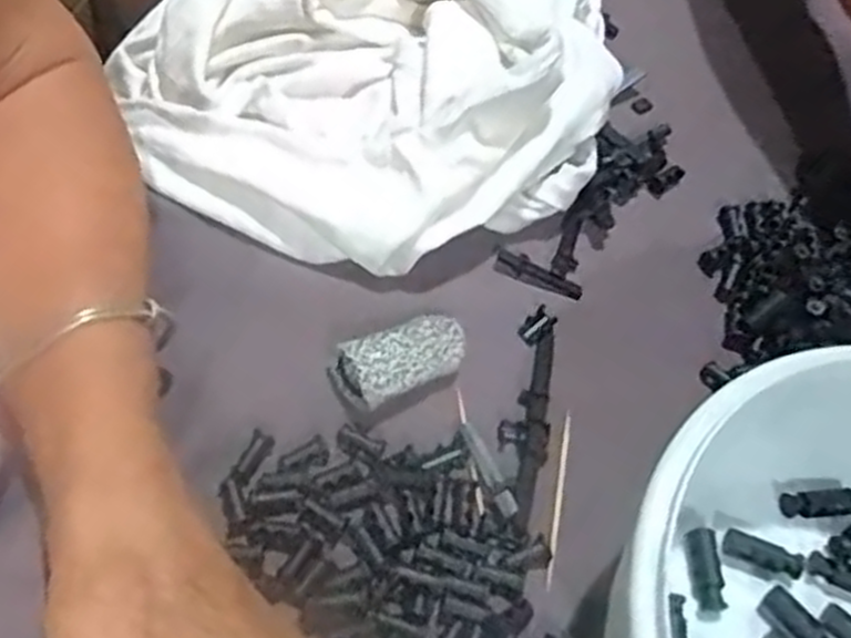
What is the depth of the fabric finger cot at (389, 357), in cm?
30.6
